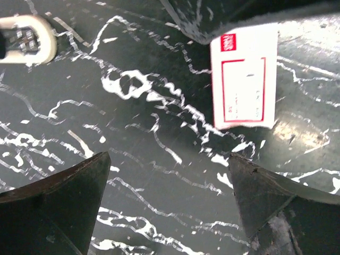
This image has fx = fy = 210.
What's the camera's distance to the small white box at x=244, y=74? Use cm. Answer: 13.0
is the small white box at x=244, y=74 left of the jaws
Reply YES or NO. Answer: NO
